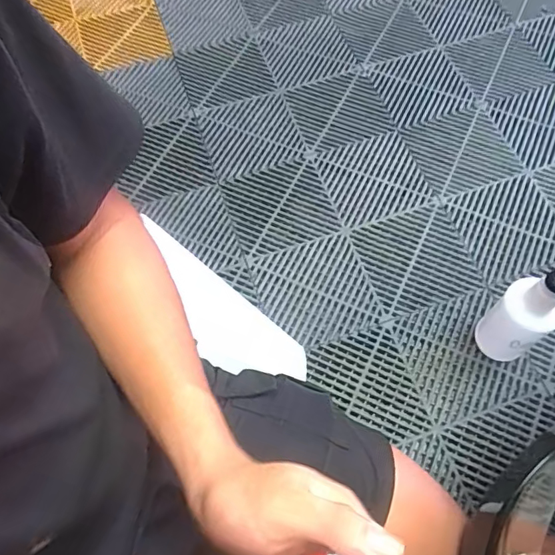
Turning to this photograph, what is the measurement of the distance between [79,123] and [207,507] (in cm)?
24.7

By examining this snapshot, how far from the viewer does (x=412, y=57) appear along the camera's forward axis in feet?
3.718

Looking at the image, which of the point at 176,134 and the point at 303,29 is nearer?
the point at 176,134

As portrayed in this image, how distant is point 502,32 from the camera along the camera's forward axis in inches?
44.85

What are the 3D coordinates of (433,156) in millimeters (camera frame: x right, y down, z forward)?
(318, -247, 1001)

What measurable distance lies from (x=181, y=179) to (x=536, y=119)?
0.750 metres

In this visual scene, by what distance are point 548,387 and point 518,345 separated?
127 mm

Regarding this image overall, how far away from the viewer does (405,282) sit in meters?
0.891

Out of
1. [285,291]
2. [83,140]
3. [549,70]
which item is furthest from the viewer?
[549,70]

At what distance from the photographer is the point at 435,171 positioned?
980 mm

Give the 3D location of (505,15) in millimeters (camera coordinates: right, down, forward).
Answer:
(540, -619, 1158)

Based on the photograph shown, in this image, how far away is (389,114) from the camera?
1062mm

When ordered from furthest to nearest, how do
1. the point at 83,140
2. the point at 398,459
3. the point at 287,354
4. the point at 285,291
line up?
the point at 285,291 → the point at 287,354 → the point at 398,459 → the point at 83,140

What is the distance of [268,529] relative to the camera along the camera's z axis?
0.846ft

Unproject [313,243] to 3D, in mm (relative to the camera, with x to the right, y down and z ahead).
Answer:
(67, -64, 925)

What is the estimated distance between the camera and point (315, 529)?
9.84 inches

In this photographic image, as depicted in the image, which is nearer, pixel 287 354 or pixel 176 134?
pixel 287 354

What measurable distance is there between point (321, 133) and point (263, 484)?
2.911 ft

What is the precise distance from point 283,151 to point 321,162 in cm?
8.4

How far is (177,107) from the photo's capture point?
1102mm

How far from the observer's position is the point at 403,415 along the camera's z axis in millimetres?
781

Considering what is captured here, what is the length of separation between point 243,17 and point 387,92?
0.412 meters

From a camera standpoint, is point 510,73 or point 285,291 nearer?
point 285,291
